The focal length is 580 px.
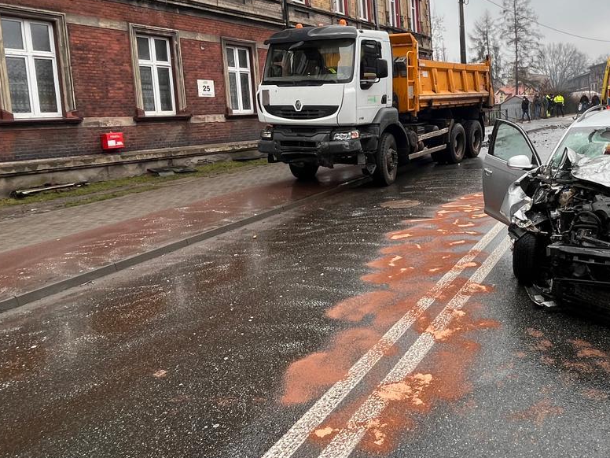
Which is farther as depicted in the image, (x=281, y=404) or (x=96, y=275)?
(x=96, y=275)

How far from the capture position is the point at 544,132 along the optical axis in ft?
80.9

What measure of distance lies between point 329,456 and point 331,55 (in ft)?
29.3

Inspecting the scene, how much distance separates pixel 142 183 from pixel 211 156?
336 cm

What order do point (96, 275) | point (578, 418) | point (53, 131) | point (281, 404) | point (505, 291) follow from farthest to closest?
1. point (53, 131)
2. point (96, 275)
3. point (505, 291)
4. point (281, 404)
5. point (578, 418)

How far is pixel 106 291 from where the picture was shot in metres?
6.27

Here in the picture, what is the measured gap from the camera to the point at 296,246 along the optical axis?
7324 mm

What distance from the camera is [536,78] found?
45.5 meters

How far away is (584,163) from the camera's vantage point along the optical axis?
4.76 meters

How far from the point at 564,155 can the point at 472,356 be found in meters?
2.42

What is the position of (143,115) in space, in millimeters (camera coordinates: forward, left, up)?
(14935, 3859, 2871)

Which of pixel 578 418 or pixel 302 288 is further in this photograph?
pixel 302 288

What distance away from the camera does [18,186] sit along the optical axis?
40.9 ft

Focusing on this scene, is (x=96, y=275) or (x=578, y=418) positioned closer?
(x=578, y=418)

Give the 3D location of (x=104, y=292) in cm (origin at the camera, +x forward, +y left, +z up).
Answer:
(625, 191, -58)

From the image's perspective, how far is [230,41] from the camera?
17319 mm

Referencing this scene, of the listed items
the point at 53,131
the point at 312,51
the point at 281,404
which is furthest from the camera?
the point at 53,131

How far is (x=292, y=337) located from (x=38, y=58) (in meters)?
11.2

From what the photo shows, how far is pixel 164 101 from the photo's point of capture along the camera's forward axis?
15.8 m

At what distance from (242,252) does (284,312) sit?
2.50 meters

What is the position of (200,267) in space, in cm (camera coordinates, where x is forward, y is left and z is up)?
(683, 110, -39)

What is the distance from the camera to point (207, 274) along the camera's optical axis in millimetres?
6522

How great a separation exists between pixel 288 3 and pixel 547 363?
1788 cm
